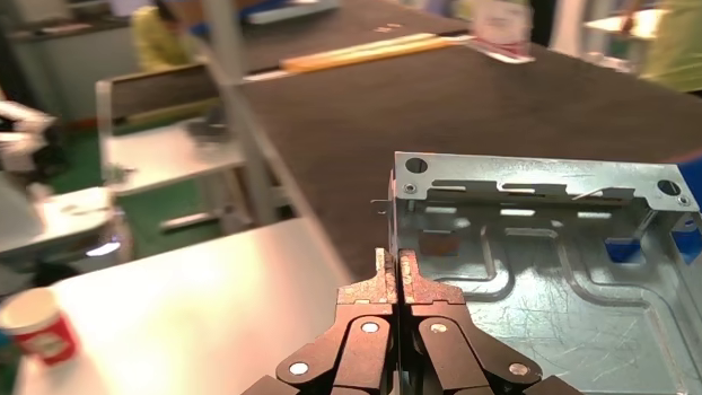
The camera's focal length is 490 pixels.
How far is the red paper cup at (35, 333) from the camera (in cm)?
75.4
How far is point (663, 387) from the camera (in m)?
0.16
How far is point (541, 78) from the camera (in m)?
1.01
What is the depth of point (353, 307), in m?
0.13
